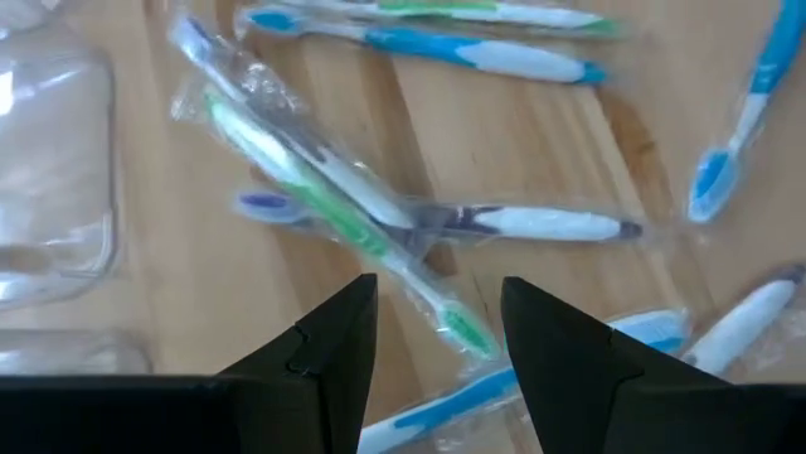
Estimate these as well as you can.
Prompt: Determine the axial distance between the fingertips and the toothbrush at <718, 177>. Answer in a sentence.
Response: Measured along the approach axis, the fingertips are short of the toothbrush at <718, 177> by 6.5 cm.

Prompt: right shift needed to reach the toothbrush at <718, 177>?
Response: Yes

